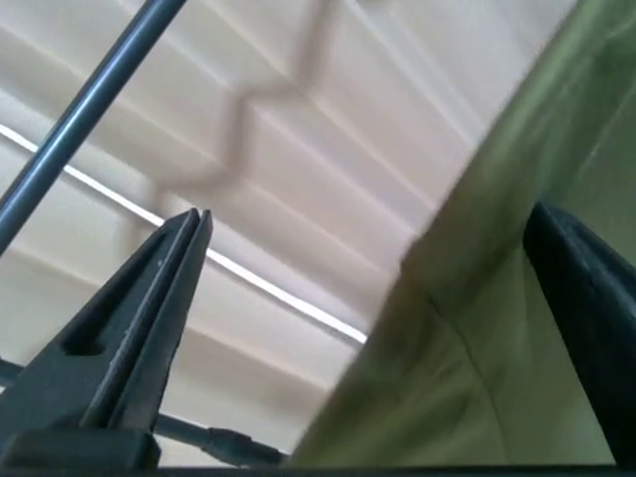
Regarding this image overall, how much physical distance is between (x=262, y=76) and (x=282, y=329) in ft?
1.203

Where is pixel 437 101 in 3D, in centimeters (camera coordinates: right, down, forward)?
(19.0, -21.7, 68.4)

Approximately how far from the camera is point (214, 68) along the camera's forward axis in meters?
0.531

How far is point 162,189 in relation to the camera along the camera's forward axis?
51.1 cm

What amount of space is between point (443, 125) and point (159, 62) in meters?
0.434

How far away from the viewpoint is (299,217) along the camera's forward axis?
0.666 m

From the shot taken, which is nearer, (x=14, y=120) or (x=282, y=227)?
(x=14, y=120)

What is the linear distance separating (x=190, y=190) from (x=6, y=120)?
193mm

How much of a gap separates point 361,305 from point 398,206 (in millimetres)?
171

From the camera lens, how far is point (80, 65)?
477 mm

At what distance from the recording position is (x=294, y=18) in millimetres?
561

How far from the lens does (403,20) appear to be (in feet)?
2.052

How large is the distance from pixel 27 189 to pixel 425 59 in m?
0.556

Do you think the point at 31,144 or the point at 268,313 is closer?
the point at 31,144

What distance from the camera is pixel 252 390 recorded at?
2.340ft

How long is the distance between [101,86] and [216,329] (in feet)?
1.377

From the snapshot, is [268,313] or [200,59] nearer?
[200,59]

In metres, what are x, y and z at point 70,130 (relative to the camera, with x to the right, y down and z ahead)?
(-0.179, -0.079, 0.322)

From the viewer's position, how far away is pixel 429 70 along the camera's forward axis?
66.4 centimetres

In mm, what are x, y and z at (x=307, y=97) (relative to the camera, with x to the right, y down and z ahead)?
(-13, -195, 606)

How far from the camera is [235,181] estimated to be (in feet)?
2.012
